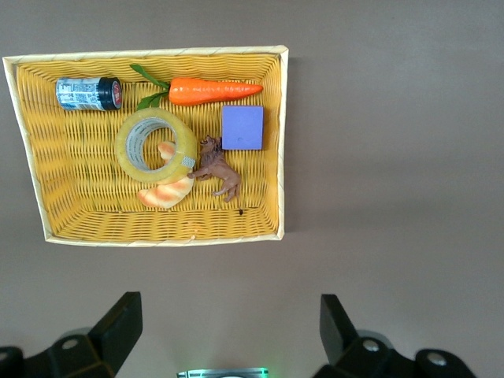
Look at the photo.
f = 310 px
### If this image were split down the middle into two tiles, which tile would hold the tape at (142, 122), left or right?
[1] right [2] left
[2]

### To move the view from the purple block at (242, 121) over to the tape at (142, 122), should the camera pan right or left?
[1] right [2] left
[2]

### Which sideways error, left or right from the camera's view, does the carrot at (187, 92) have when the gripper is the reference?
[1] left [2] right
[1]

